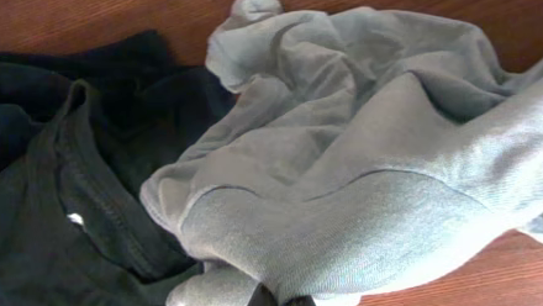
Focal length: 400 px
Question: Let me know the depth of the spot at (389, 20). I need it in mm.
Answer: 276

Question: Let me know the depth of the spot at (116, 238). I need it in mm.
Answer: 267

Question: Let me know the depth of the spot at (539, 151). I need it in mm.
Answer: 198

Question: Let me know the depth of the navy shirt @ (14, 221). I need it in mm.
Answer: 278

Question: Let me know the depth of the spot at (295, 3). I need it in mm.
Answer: 304

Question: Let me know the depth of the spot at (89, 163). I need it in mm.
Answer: 245

